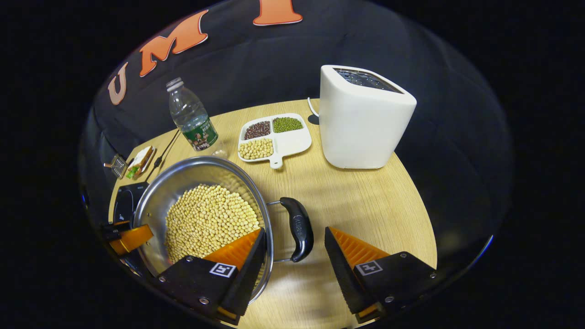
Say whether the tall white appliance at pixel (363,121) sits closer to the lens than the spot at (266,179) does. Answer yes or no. yes
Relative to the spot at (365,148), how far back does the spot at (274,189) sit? 3.4 cm
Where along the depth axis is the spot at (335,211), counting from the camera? 17.3 cm
